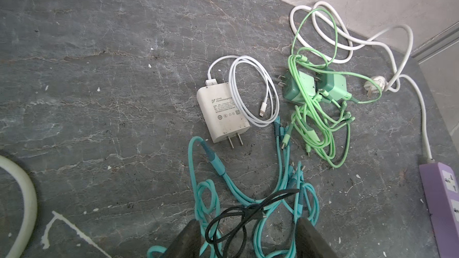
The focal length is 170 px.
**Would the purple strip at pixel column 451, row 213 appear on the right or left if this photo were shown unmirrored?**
right

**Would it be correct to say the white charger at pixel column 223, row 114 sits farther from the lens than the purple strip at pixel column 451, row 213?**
no

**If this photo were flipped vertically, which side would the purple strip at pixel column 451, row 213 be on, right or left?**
right

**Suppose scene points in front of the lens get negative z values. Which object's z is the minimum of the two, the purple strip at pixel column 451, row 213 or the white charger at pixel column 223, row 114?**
the purple strip

